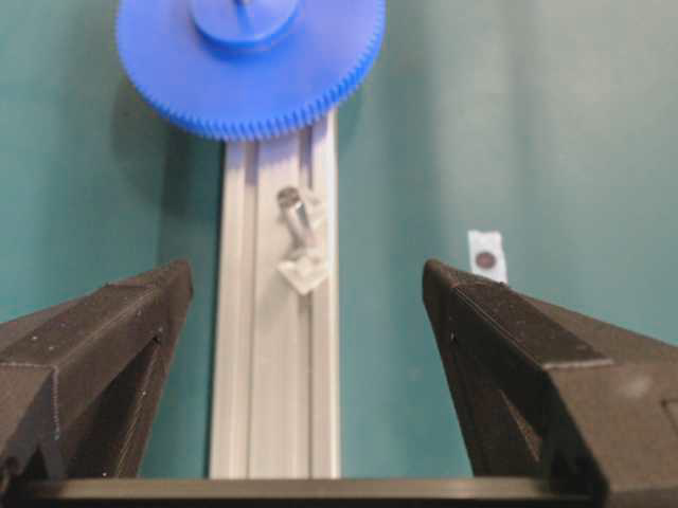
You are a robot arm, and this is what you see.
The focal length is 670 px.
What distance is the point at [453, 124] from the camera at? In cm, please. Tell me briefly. The camera is separated from the point at [453, 124] by 40.9 centimetres.
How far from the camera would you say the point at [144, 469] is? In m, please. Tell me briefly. From where the picture was taken, the point at [144, 469] is about 0.347 metres away.
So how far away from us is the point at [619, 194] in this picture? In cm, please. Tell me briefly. The camera sees the point at [619, 194] at a depth of 38.1 centimetres.
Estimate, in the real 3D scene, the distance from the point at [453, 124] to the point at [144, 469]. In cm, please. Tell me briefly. As the crow flies, the point at [453, 124] to the point at [144, 469] is 26.3 centimetres.
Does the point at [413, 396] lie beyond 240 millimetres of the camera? yes
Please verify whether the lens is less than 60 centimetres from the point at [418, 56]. yes
